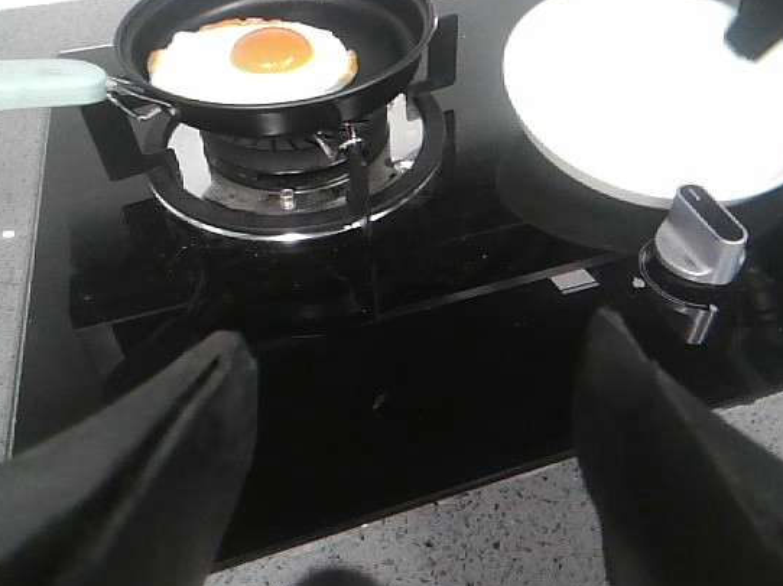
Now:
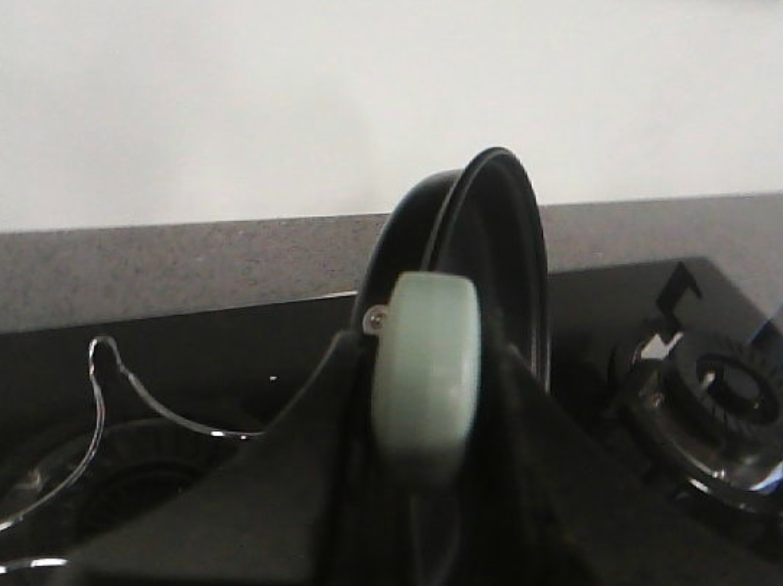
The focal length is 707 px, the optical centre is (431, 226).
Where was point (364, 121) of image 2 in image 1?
out of view
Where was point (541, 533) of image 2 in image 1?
on the gripper
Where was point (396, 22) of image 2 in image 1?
out of view
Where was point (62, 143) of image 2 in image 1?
out of view
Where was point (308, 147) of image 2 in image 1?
out of view
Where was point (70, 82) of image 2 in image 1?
out of view
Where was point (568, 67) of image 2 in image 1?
out of view
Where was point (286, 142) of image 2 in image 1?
out of view
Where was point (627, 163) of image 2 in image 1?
out of view
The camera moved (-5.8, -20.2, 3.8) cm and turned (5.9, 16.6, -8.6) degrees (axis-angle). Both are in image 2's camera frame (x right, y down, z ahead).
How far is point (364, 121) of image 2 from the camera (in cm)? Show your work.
Match in image 1: out of view, so can't triangulate
Estimated depth ≈ 57.9 cm
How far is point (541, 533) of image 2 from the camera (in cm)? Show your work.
Match in image 1: it moves with the camera, so can't triangulate
Estimated depth ≈ 7.1 cm
